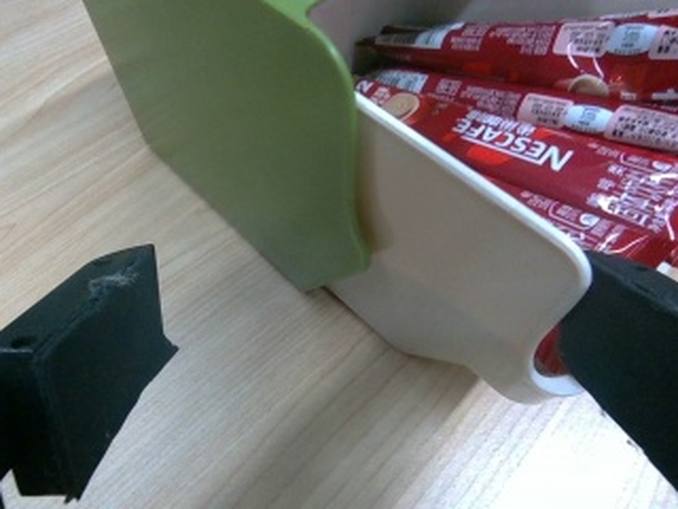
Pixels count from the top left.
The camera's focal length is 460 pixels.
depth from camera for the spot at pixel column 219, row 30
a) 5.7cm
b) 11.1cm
b
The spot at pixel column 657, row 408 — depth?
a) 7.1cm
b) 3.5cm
a
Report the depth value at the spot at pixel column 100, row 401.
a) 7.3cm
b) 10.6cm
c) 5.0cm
a
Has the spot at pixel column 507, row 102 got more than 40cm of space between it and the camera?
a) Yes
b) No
b
